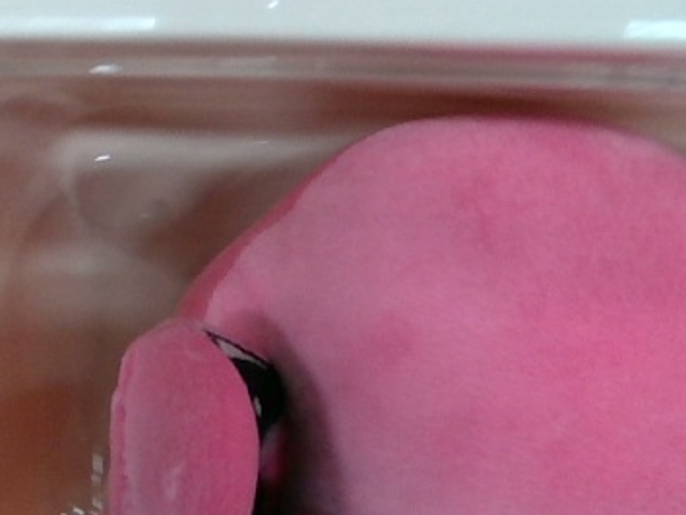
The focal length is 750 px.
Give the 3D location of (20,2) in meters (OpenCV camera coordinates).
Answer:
(-0.045, -0.035, 0.098)

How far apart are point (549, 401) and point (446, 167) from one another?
5.8 centimetres

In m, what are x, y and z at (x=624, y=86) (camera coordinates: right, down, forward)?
(0.065, -0.040, 0.181)

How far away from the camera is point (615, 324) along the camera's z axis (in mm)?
180

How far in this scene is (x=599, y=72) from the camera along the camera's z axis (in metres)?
0.106

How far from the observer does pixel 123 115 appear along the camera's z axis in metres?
0.241

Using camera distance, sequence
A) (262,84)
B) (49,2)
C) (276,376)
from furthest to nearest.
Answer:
(262,84)
(276,376)
(49,2)

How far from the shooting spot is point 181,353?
133 millimetres

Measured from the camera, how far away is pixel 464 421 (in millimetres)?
171

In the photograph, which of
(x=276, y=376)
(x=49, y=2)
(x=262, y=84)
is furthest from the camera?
(x=262, y=84)

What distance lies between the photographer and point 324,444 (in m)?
0.167

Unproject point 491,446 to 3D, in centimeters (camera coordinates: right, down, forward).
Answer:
(3.2, 4.1, 17.1)

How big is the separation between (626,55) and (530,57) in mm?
11

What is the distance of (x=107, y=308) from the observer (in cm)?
25.0

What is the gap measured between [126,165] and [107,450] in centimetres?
10.0

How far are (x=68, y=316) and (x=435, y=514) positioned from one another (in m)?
0.143

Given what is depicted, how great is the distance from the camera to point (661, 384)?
7.11 inches

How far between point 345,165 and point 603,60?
3.75 inches

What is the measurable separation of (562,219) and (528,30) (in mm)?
94

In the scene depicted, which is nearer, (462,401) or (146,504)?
(146,504)

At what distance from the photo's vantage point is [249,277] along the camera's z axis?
17.6cm

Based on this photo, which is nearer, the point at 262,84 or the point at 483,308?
the point at 483,308
